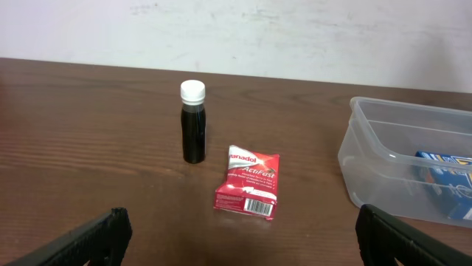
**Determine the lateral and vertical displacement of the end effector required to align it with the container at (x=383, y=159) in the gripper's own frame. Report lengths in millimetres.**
right by 150 mm / down by 60 mm

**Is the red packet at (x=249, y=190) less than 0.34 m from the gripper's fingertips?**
yes

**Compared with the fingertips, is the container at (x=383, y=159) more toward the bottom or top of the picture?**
top

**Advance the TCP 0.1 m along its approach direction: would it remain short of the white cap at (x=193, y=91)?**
yes

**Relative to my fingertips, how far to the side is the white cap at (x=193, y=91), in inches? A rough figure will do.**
left by 2 in

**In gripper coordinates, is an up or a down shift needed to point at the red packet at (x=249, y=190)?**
down

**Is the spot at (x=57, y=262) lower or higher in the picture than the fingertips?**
lower

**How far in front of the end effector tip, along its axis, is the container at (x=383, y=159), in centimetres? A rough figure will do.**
14 cm

